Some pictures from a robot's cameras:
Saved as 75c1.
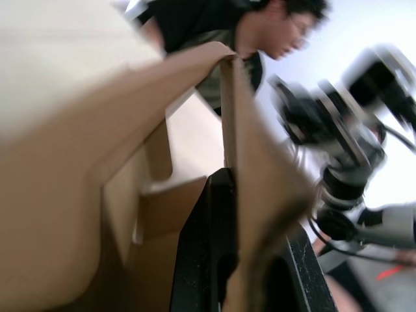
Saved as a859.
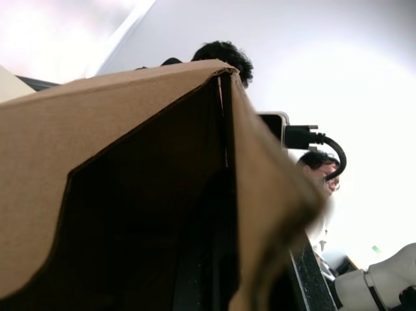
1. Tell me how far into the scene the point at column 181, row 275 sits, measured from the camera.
0.060 m
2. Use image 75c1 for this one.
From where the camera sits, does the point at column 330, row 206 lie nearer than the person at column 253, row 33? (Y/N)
Y
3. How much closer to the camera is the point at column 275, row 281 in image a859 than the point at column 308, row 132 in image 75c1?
0.193 m
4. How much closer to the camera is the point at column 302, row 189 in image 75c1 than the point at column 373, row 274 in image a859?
0.265 m
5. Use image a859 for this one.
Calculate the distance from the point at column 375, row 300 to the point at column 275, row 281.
0.352 m
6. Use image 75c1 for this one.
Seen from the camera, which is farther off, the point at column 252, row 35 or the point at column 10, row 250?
the point at column 252, row 35
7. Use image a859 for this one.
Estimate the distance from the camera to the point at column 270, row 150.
0.064 m
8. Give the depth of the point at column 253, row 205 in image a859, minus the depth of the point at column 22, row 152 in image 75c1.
-0.044 m
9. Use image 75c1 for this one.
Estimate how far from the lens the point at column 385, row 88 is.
0.221 m
